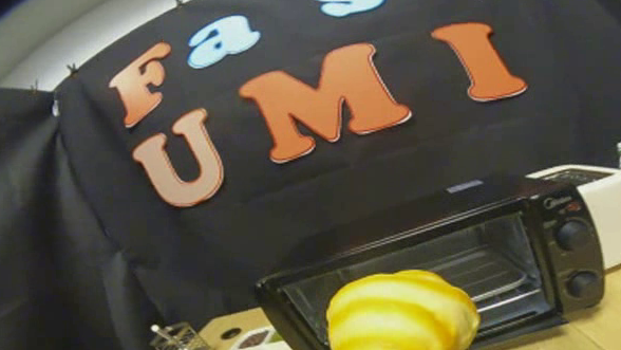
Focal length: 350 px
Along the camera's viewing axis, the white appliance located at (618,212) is 30.7 centimeters out.
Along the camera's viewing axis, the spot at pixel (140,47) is 97.3 centimeters out.
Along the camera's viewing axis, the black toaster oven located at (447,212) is 32.6 centimeters out.
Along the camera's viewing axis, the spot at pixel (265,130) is 87.2 centimeters out.
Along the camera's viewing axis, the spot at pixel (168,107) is 94.2 centimeters out.
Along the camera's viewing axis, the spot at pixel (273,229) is 88.4 centimeters out.
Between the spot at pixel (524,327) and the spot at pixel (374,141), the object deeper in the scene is the spot at pixel (374,141).
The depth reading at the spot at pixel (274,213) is 88.0 centimeters.
